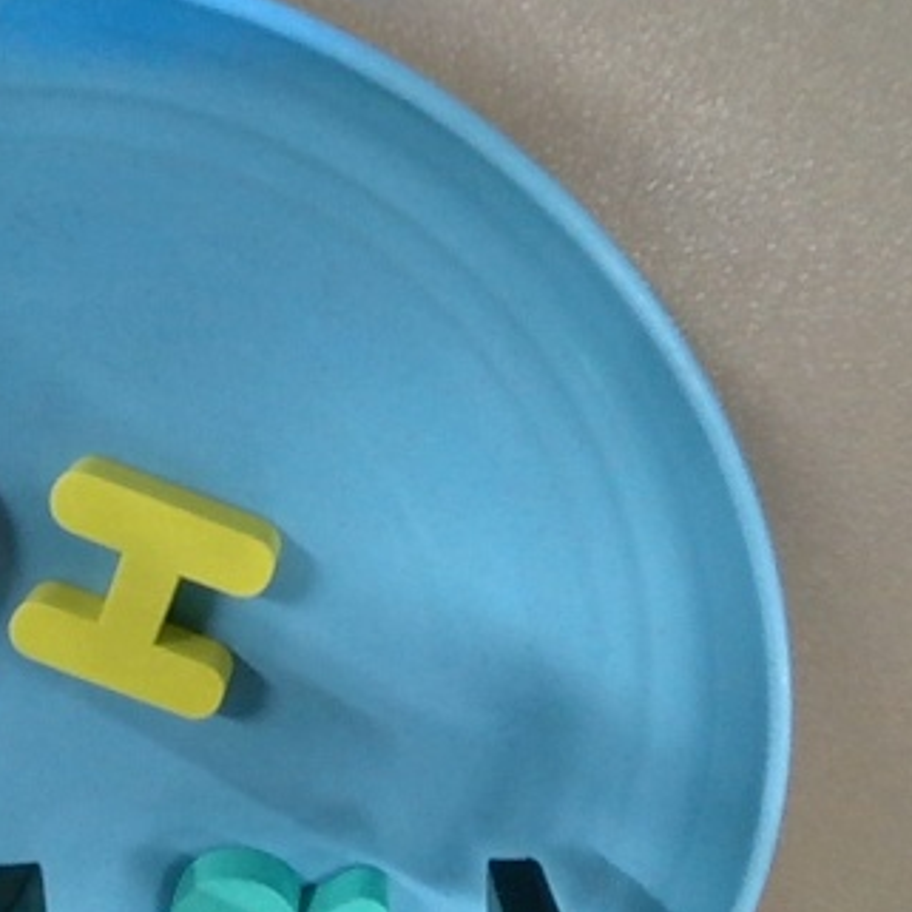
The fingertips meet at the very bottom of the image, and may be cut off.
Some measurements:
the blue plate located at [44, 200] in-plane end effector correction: left 3 centimetres, up 10 centimetres
